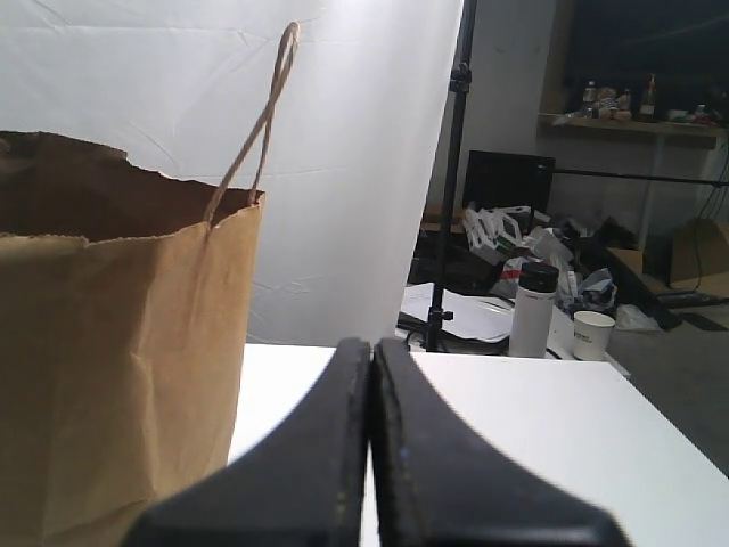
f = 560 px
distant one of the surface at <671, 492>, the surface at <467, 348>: the surface at <467, 348>
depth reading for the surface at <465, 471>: 67 mm
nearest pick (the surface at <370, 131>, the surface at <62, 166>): the surface at <62, 166>
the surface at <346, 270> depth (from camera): 1084 mm
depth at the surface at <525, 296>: 1103 mm
